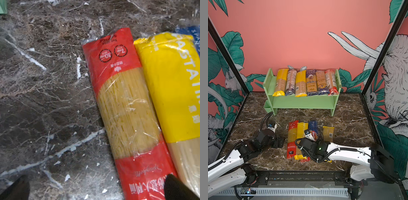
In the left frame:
The red-ended bag located at (126, 115): how far in front of the fingers, along the direction the hand points (meters)? Return JSON.
Answer: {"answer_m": 0.105}
lateral offset of the red-ended bag located at (126, 115) from the gripper fingers (meters)? Return JSON. Count left as positive.
Answer: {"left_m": -0.046}
